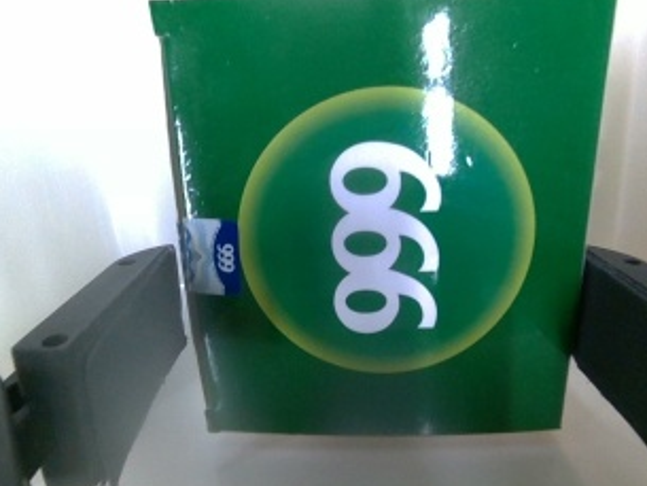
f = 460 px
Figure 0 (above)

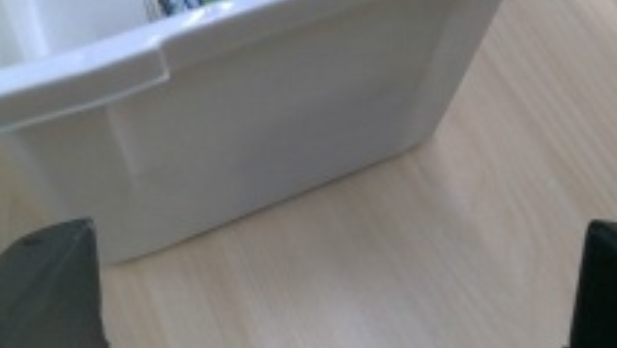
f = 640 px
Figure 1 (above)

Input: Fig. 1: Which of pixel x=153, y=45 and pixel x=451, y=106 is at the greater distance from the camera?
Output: Pixel x=451, y=106
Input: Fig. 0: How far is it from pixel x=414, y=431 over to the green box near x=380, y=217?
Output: ~41 millimetres
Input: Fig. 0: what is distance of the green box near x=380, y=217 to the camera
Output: ~75 millimetres
